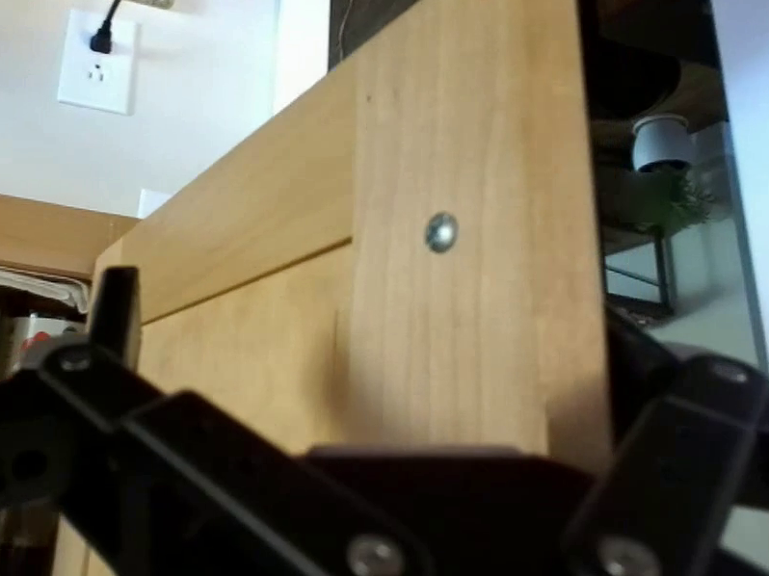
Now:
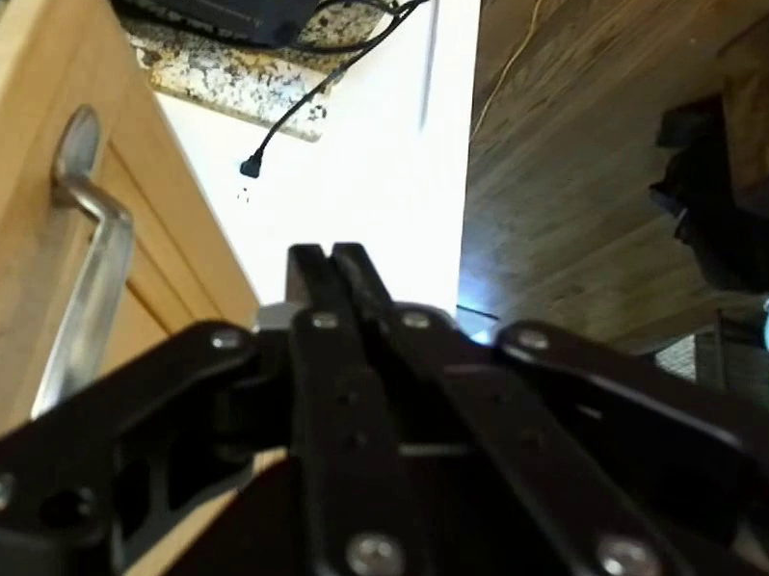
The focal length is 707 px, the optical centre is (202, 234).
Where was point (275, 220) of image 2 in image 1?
[133, 96]
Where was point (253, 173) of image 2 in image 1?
[105, 48]
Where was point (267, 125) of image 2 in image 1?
out of view
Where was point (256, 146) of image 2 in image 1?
[103, 18]
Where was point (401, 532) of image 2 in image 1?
on the gripper
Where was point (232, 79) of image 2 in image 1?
out of view
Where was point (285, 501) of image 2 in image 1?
on the gripper
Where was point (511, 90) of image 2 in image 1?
out of view
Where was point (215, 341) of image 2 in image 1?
on the gripper
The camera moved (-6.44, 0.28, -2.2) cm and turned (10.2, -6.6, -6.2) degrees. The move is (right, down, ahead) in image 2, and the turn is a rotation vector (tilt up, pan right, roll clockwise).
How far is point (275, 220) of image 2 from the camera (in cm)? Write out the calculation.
Same point in image 1: (133, 96)
Lens distortion: small
With the camera's turn undone = (133, 96) rotated by (-10.2, 6.6, 6.2) degrees = (223, 222)
Parallax in x = 223 - 275 = -52 px
Pixels from centre = 223 - 202 = 21 px
Depth = (focal length · move right - pixels from centre · move ahead) / parallax = (707 · (-6.44) - 21 · (-2.2)) / (-52) = (-4553.08 - (-46.2)) / (-52) = -4506.88 / (-52) = 86.7 cm
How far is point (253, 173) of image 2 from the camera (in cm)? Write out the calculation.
Same point in image 1: (105, 48)
Lens distortion: small
With the camera's turn undone = (105, 48) rotated by (-10.2, 6.6, 6.2) degrees = (202, 174)
Parallax in x = 202 - 253 = -51 px
Pixels from centre = 202 - 202 = 0 px
Depth = (focal length · move right - pixels from centre · move ahead) / parallax = (707 · (-6.44) - 0 · (-2.2)) / (-51) = (-4553.08 - 0) / (-51) = -4553.08 / (-51) = 89.3 cm
